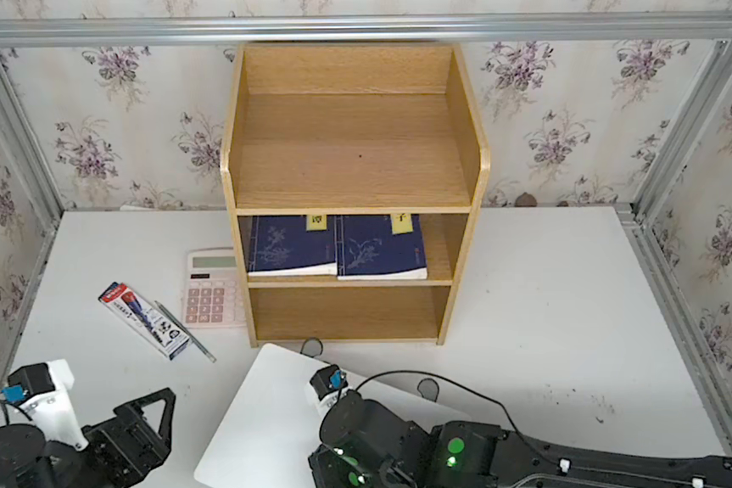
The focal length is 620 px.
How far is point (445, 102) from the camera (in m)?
0.930
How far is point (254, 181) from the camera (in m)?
0.815
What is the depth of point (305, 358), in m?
0.871
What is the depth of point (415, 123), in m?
0.899
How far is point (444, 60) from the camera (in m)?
0.897
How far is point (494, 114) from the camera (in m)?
1.127
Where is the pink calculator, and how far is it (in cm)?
(215, 296), 107.6 cm
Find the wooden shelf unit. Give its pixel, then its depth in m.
(355, 176), 0.825 m
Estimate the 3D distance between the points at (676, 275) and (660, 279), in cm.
6.7
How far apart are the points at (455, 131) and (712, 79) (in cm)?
49.4
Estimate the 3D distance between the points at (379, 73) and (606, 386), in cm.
60.3
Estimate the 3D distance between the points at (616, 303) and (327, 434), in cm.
72.4
